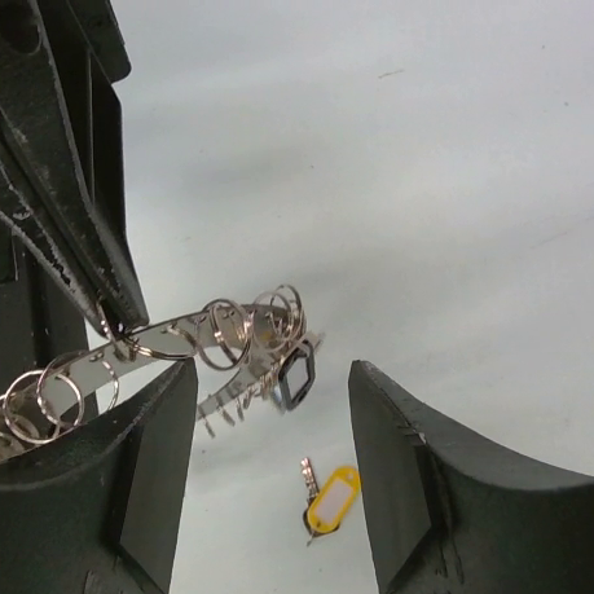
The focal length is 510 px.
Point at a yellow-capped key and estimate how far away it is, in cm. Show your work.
Position in the image: (329, 507)
Opposite edges: (320, 490), (349, 508)
Size in pixels = √((349 - 320)² + (508 - 490)²) = 34 px
Actual size ≈ 2.3 cm
Distance from the camera = focal length × actual size / size in pixels = 510 × 2.3 / 34 = 34.5 cm
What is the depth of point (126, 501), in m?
0.080
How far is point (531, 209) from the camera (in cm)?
42.0
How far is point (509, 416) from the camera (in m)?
0.371
